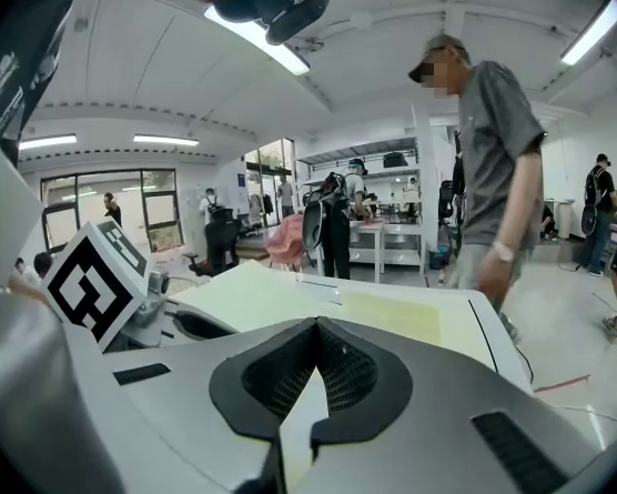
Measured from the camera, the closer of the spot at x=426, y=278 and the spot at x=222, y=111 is the spot at x=426, y=278.
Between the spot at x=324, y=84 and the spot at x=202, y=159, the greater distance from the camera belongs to the spot at x=202, y=159.
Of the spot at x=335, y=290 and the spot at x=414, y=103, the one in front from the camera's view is the spot at x=335, y=290.
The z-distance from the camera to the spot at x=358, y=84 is 1.81 m.
